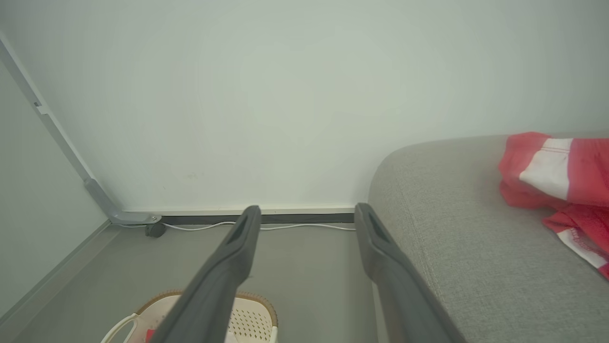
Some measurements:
- How far off is the red-and-white garment @ (556, 172) from whoever took this picture, in m?
- I'd say 0.201m.
- How far off is the wall @ (286, 95) from whoever took this picture, in m?
- I'd say 0.594m.
- How far off is the surface at (127, 89) from whoever took this picture, in m?
- I'd say 0.634m.
- How far off is the surface at (356, 322) from whoever took this picture, in m?
- I'd say 0.531m.
- How far off is the surface at (101, 139) from whoever took this picture, in m?
- I'd say 0.740m.
- How far off is the surface at (553, 61) from whoever took this picture, in m?
- I'd say 0.469m.
- From the camera's viewpoint, is the surface at (481, 239) closer in than the surface at (424, 121)? Yes or no?
- Yes
